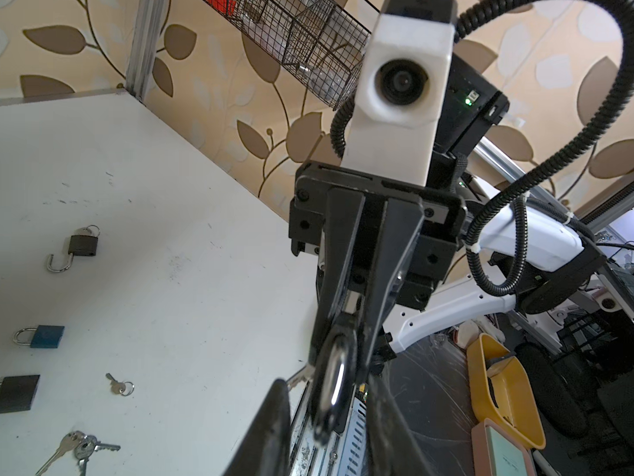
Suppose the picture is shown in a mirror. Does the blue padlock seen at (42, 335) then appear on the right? yes
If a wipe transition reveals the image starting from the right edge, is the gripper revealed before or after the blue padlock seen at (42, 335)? before
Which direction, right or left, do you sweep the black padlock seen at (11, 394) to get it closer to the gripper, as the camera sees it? right
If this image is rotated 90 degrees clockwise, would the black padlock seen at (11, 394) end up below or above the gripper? above
